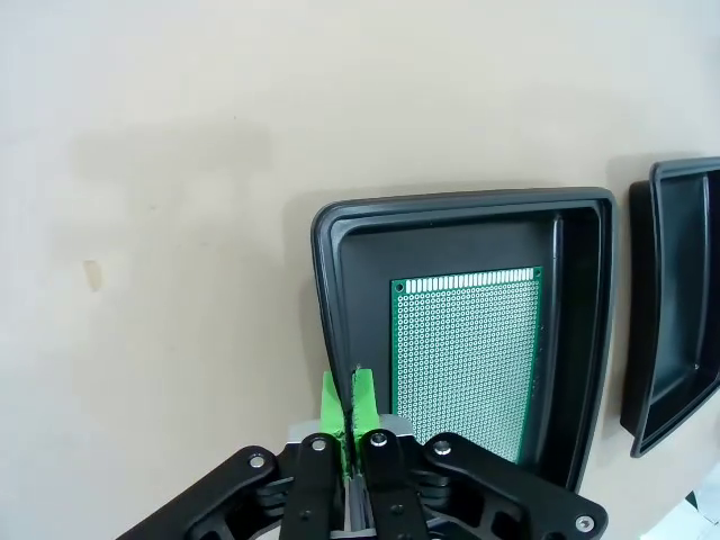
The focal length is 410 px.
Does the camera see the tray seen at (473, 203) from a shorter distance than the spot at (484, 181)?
Yes
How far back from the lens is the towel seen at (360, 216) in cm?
I don't see the towel anywhere in the frame.
